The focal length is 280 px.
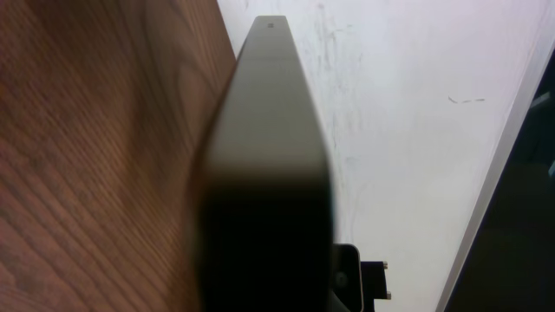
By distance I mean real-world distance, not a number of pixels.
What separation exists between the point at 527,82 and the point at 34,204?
1.588 feet

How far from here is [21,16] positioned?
0.654 feet

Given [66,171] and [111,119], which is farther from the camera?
[111,119]

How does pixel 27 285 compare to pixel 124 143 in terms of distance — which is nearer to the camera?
pixel 27 285

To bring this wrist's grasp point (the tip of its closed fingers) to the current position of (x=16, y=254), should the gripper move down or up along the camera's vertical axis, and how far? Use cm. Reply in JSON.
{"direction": "down", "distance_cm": 4.2}

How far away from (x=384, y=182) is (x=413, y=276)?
0.322 meters

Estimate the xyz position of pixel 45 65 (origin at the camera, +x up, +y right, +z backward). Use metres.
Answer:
(0.070, -0.181, -0.215)

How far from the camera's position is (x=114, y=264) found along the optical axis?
0.293 m

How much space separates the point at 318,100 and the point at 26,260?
36.7 cm

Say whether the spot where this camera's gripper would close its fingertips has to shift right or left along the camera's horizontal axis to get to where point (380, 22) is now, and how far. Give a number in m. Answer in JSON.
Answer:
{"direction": "right", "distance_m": 0.115}

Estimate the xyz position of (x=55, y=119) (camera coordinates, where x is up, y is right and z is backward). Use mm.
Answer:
(30, -183, -227)

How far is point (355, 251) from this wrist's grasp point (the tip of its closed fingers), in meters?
0.101

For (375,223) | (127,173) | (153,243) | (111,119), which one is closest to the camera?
(111,119)

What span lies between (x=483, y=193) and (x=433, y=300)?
1.362ft

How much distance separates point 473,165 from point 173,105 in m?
0.409

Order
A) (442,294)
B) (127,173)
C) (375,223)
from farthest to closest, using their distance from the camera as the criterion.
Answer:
(442,294), (375,223), (127,173)

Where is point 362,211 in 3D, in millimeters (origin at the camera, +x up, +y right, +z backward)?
(-110, 163, -560)

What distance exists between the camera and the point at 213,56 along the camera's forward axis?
1.246 feet

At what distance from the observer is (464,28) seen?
291 millimetres

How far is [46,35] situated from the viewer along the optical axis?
21.3 centimetres

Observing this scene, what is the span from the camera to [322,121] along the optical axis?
1.464ft

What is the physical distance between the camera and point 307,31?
0.358 m

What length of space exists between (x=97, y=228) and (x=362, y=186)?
40.5cm

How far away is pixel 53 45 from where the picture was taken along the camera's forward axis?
0.218 m

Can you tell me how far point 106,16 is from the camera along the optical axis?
0.821ft

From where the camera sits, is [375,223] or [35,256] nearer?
[35,256]

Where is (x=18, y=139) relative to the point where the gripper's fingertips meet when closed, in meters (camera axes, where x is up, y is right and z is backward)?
(0.046, -0.194, -0.112)
